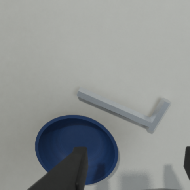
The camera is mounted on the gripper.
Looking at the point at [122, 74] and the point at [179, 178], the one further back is the point at [179, 178].
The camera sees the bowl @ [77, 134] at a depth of 21.1 cm.
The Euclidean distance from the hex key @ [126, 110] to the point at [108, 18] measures 7.9 cm.
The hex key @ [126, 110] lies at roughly 19.0 cm from the camera.
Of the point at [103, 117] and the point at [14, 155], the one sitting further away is the point at [14, 155].
